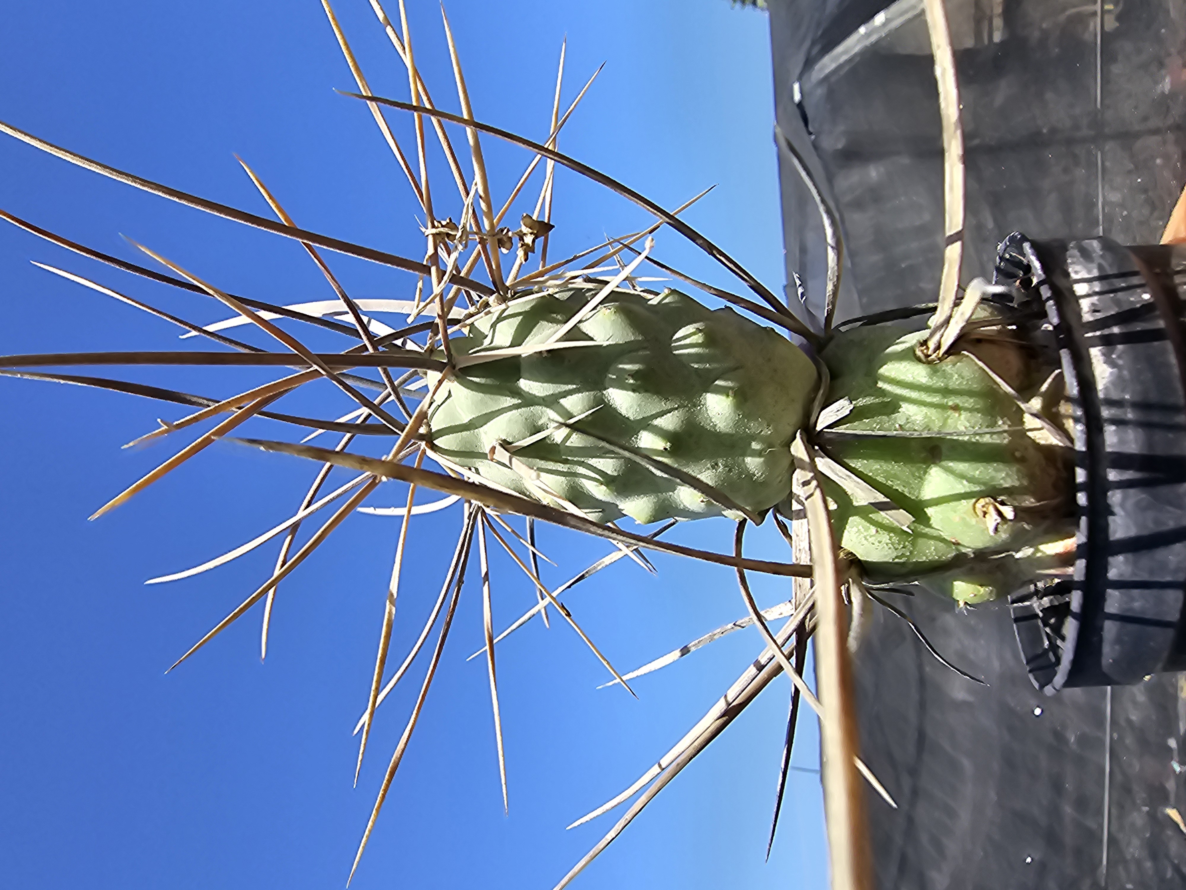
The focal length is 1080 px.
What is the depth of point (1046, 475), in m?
0.17
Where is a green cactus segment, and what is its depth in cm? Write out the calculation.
Pixel: (635, 399)
Opposite edges: (436, 399), (806, 410)
Size in the image = √((806 - 436)² + (410 - 399)²) = 370 px
Actual size ≈ 5.7 cm
Depth = focal length × actual size / size in the image = 1080 × 5.7 / 370 = 16.6 cm
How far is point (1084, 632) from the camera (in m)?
0.17
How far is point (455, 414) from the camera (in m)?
0.17
